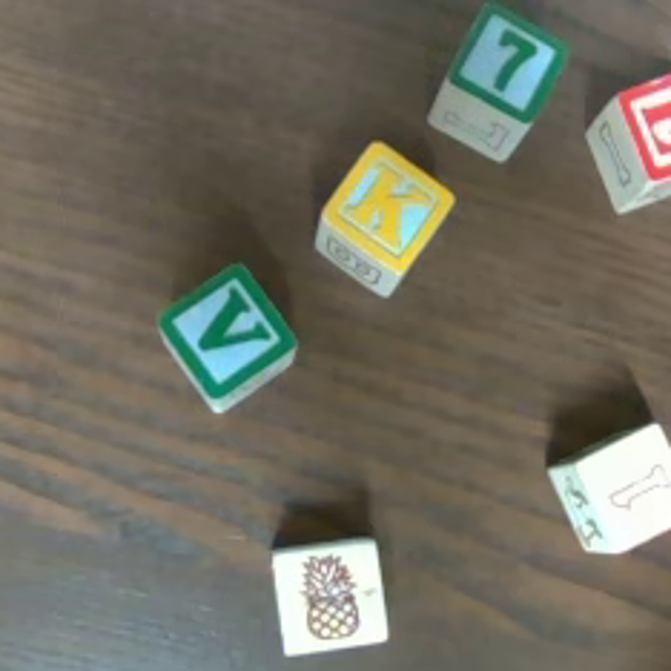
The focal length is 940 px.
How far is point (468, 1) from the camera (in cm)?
31.5
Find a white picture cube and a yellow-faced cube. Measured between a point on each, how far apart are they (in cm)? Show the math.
White picture cube: pixel (623, 486), depth ≈ 27.7 cm
Yellow-faced cube: pixel (385, 210), depth ≈ 27.5 cm
Gap across the image ≈ 10.8 cm
Depth gap = 27.7 − 27.5 = 0.2 cm
Straight-line distance = √(gap across the image² + depth gap²) = √(10.8² + 0.2²) = 10.8 cm
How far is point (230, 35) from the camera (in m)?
0.305
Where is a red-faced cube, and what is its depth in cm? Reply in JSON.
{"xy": [655, 136], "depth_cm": 28.6}
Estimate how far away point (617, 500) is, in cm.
27.7
